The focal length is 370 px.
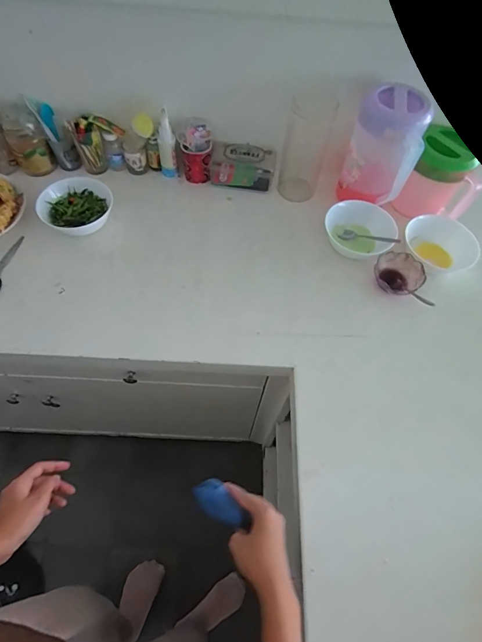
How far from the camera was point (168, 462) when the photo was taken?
125.5 cm

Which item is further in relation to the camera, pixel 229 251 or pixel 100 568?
pixel 100 568

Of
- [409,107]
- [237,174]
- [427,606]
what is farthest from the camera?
[237,174]

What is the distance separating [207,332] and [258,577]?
0.385 meters

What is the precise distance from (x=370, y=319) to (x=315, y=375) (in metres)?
0.148

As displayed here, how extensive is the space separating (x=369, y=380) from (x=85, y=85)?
3.170ft

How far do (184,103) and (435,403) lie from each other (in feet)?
3.193

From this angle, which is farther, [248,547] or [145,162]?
[145,162]

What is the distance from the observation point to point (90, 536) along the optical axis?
116.4 cm

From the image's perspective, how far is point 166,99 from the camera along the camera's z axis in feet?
3.282

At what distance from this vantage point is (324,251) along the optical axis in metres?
0.781

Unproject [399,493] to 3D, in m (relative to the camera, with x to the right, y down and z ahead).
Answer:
(0.284, 0.310, 0.658)

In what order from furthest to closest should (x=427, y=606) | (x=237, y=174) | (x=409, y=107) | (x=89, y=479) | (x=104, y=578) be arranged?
(x=89, y=479)
(x=104, y=578)
(x=237, y=174)
(x=409, y=107)
(x=427, y=606)

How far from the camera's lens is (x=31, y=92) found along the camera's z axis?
0.886 m

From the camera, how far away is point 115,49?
0.845m

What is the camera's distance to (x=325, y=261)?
76.5cm

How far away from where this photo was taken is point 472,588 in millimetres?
557

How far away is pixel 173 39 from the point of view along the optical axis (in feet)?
2.850

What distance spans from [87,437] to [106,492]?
195 mm

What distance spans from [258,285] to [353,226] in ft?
0.855

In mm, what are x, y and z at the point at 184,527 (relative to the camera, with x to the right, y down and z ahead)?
(-180, 664, 1177)

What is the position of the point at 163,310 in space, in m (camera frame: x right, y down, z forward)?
(-0.146, -0.020, 0.691)

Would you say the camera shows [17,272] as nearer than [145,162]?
Yes
